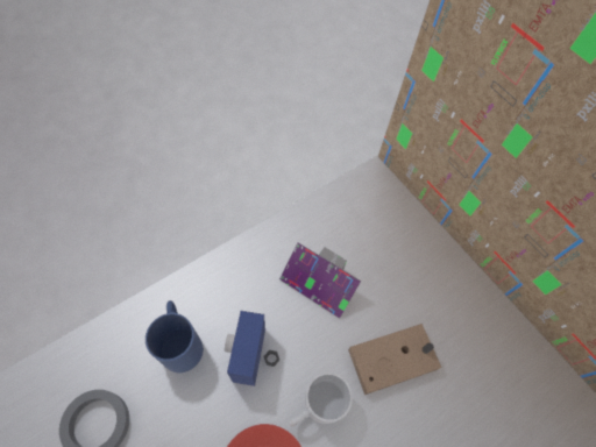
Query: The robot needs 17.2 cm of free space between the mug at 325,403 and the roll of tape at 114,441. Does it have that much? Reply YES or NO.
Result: YES
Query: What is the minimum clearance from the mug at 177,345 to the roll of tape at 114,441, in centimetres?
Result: about 8.5 cm
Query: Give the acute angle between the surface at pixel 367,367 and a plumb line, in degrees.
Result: about 90 degrees
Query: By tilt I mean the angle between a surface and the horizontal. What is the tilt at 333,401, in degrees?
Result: about 0 degrees
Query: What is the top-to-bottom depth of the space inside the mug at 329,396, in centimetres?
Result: about 6.4 cm
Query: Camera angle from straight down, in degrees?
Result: about 28 degrees
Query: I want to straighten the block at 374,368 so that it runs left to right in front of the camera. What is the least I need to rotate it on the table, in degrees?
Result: about 18 degrees
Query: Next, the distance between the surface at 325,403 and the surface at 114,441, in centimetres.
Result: about 35.2 cm
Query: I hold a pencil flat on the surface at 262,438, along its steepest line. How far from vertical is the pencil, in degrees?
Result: about 67 degrees
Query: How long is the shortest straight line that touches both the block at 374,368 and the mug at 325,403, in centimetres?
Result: about 3.4 cm
